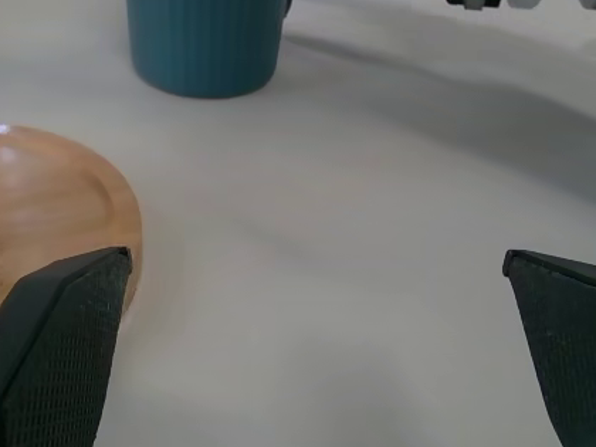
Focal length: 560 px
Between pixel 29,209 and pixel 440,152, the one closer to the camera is pixel 29,209.
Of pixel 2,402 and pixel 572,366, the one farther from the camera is pixel 572,366.
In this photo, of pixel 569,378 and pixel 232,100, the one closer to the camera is pixel 569,378.
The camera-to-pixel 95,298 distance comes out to 85 millimetres.
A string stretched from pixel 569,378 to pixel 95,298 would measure 73 millimetres.
